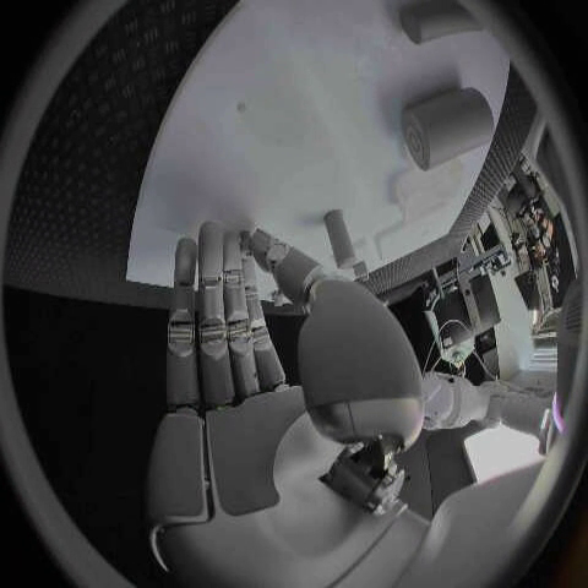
Identify whichever of point <357, 203> and the board located at <306, 134> lies farther from the camera.
(A) point <357, 203> (B) the board located at <306, 134>

A

Point <343, 150> closer than point <180, 163>?
(A) No (B) Yes

A

hey which is further back, point <249, 194> or point <148, 276>
(A) point <249, 194> (B) point <148, 276>

B

What's the camera-distance offset of point <369, 234> beyond point <245, 148>?
(A) 12 cm (B) 7 cm (C) 4 cm

A

How far does the board located at <306, 134> sit from point <245, 148>?
(A) 4 cm (B) 2 cm

A

